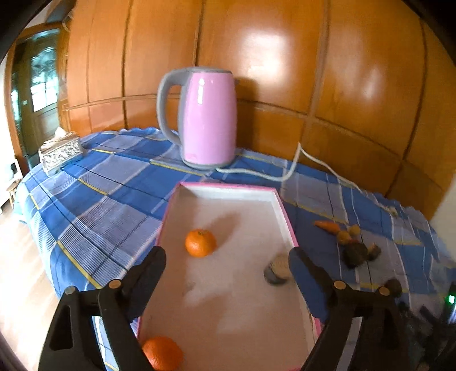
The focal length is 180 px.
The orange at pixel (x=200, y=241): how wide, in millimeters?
approximately 41 mm
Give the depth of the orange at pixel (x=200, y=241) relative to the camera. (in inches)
approximately 8.3 in
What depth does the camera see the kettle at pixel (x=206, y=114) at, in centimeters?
approximately 34.1 cm
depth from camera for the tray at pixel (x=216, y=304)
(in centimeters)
approximately 17.6 cm
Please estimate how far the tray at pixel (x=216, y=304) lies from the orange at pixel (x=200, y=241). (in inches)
approximately 3.2 in
